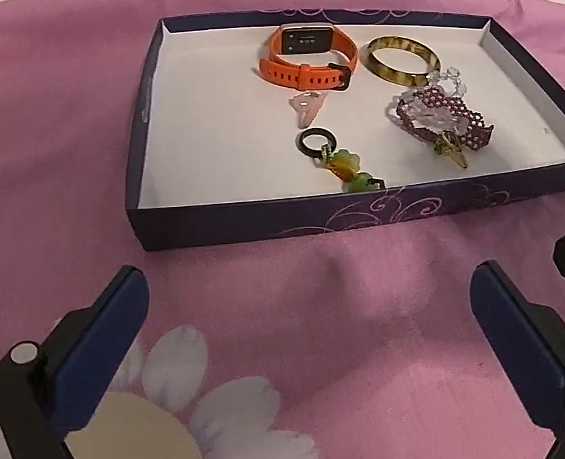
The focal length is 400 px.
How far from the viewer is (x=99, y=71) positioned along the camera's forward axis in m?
0.280

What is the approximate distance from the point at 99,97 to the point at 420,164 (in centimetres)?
22.6

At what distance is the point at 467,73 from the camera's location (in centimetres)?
28.5

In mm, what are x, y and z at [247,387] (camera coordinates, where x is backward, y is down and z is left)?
(-151, 63, 14)

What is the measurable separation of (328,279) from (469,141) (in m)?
0.133

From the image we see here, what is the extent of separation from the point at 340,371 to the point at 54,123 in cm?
23.5

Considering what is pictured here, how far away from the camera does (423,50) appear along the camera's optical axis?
289 millimetres

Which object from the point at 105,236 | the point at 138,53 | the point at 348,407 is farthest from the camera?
the point at 138,53

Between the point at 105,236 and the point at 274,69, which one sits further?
the point at 274,69

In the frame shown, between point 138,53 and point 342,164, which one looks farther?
point 138,53

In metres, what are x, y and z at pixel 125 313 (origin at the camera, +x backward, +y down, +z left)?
(-0.100, 0.024, 0.042)

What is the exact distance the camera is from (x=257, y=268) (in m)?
0.184

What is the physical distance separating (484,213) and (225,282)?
0.144 metres

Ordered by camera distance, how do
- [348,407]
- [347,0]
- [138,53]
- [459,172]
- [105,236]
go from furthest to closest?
[347,0], [138,53], [459,172], [105,236], [348,407]

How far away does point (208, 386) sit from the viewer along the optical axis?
15.0cm

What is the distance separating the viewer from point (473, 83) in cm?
27.8

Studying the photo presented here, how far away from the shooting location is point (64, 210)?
0.196 meters

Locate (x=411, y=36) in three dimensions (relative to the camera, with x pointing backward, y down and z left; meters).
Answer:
(-0.302, -0.163, -0.111)

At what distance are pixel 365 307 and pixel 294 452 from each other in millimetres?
71

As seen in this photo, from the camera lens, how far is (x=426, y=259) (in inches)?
7.45

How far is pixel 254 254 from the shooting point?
0.618 feet

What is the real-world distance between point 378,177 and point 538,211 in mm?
104

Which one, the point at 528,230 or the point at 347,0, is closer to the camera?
the point at 528,230
